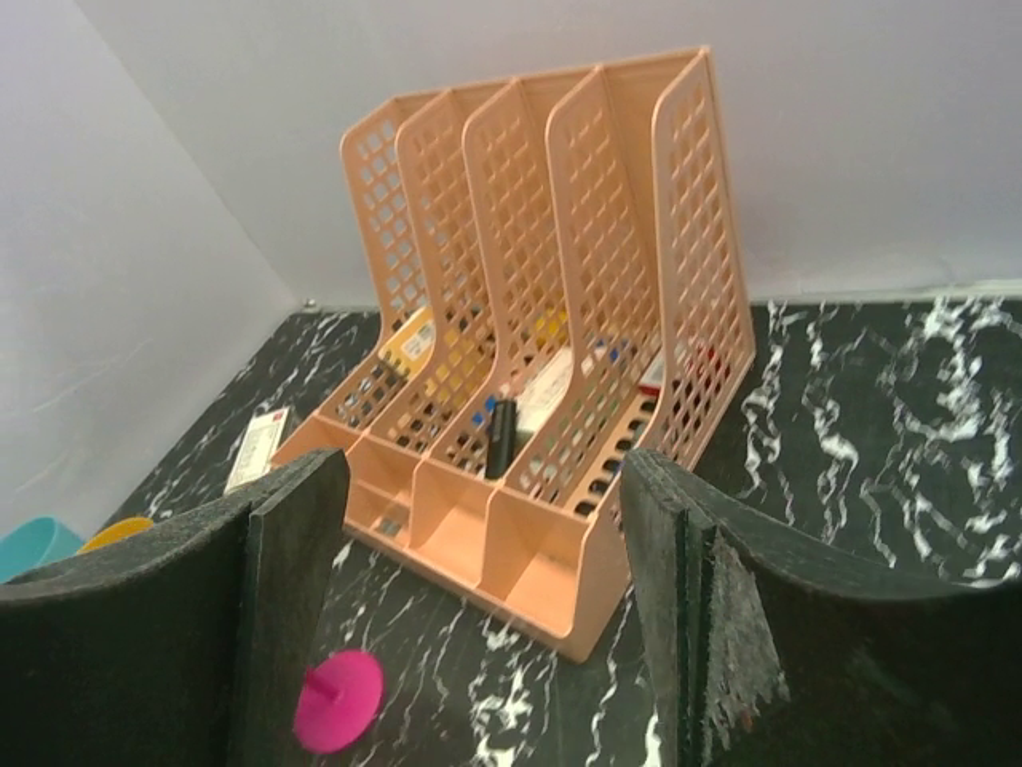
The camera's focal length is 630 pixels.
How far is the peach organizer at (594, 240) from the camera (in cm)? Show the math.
Physical span: about 40.1 cm
Edges: (472, 600), (586, 67)
Span in pixels = sqrt((586 - 472)^2 + (600 - 67)^2) = 545 px
Depth = focal length * physical span / span in pixels = 630 * 40.1 / 545 = 46.4 cm
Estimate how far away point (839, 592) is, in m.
0.06
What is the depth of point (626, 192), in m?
0.51
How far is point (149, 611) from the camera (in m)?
0.07
